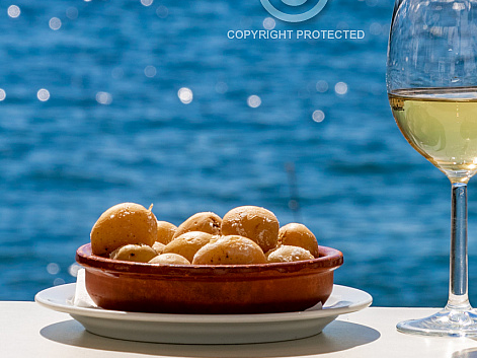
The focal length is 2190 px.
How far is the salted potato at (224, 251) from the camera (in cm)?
116.5
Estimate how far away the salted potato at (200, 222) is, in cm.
122.1
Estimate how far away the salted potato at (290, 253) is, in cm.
117.7
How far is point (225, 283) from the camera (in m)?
1.16
